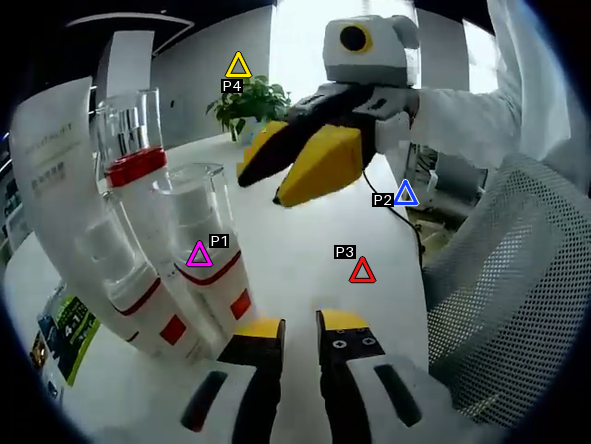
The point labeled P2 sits 70.9 inches from the camera.
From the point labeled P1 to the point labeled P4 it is 111.0 inches.
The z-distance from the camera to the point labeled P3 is 7.5 inches.
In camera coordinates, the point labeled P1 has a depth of 3.0 inches.
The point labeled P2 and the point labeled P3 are 76.7 inches apart.
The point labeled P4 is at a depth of 72.5 inches.
